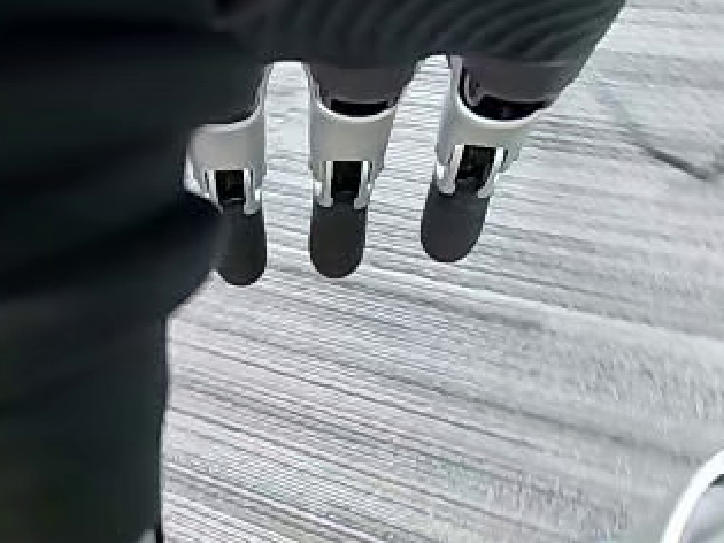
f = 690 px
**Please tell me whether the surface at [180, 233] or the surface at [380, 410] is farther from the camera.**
The surface at [380, 410].

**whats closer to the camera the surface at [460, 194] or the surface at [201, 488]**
The surface at [460, 194].

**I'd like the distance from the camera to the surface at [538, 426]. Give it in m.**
0.558 m.

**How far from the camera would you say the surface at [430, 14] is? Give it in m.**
0.086 m.

